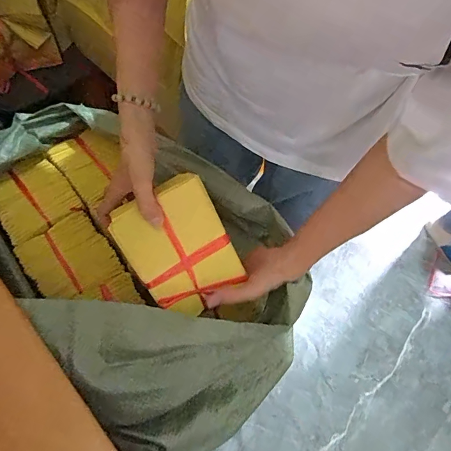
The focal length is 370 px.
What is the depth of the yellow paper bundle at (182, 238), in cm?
47.0
